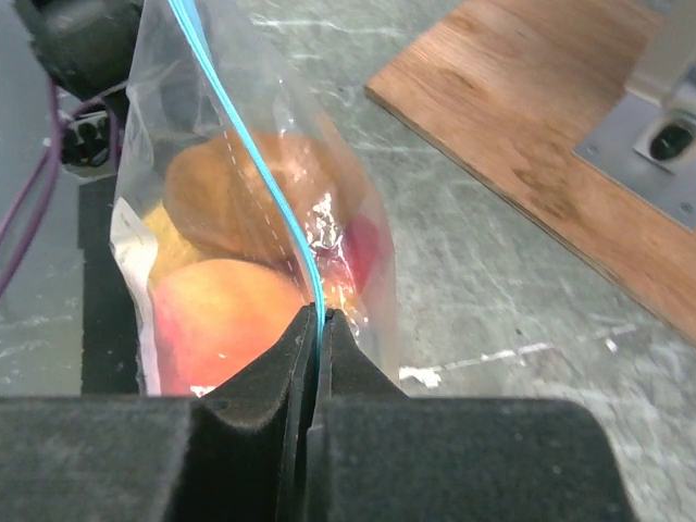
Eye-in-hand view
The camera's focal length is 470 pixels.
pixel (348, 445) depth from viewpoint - 0.032 metres
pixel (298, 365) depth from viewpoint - 0.096 metres
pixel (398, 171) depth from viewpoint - 0.391 metres
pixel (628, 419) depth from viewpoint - 0.303 metres
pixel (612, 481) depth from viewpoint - 0.031 metres
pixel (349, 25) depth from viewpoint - 0.460 metres
